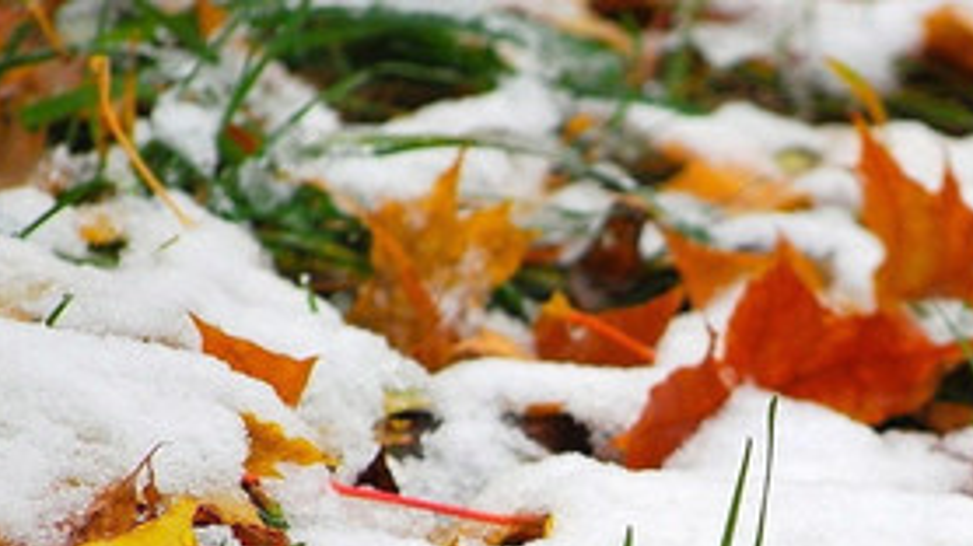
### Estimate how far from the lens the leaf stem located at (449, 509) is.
around 25.4 inches

